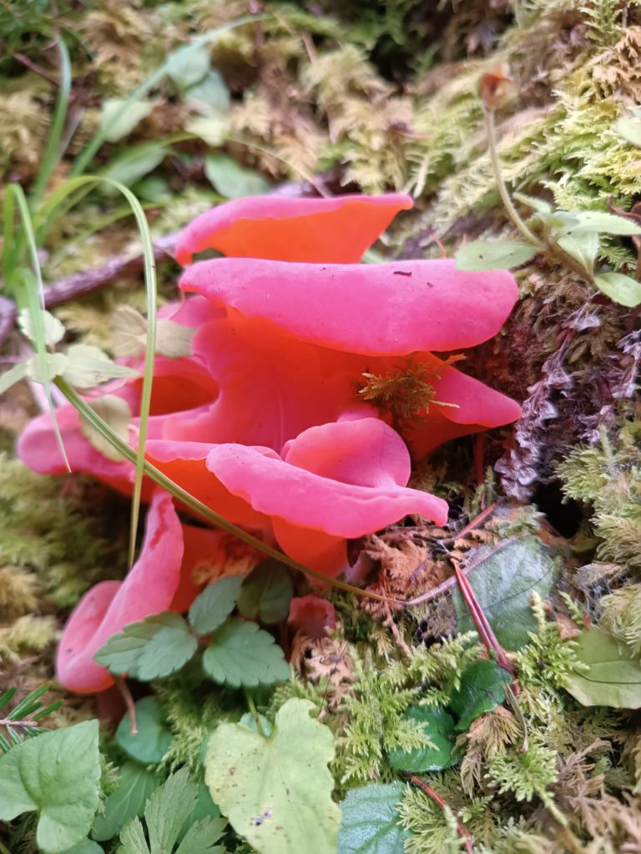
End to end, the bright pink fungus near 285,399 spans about 108 millimeters.
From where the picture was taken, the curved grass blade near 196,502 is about 161 millimeters away.
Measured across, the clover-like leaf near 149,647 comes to 11 millimeters.
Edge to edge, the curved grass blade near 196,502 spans 2 millimeters.
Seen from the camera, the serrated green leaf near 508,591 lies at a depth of 152 millimeters.
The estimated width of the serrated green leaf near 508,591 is 20 millimeters.
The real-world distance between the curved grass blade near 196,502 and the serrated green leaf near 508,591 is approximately 60 millimeters.
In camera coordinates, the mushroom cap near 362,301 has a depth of 149 millimeters.
